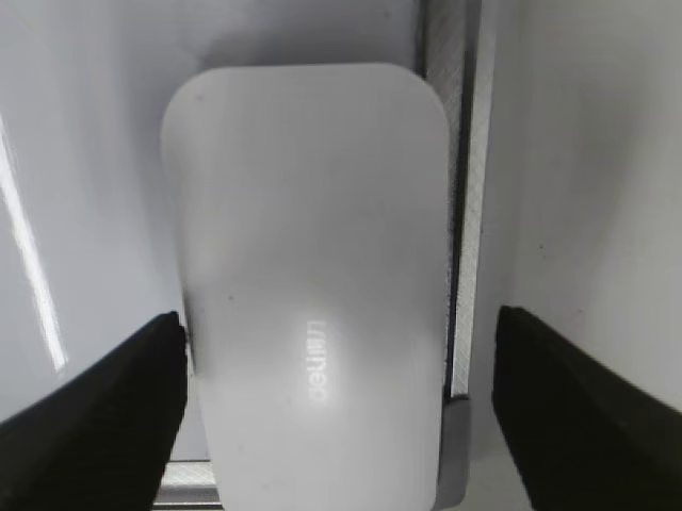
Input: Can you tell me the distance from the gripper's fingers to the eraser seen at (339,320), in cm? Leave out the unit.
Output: 0.6
